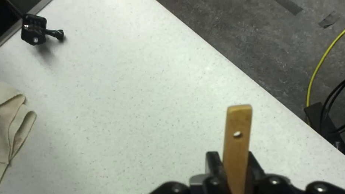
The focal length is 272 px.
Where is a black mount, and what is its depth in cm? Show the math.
Position in the image: (33, 29)
Endpoints: (41, 43), (44, 17)
Apparent size = sqrt((44 - 41)^2 + (43 - 17)^2) = 26 px
Real size: about 4.4 cm
Depth = focal length * real size / apparent size = 272 * 4.4 / 26 = 46.0 cm
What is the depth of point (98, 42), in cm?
44.6
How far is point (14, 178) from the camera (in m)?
0.41
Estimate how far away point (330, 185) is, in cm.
12.1
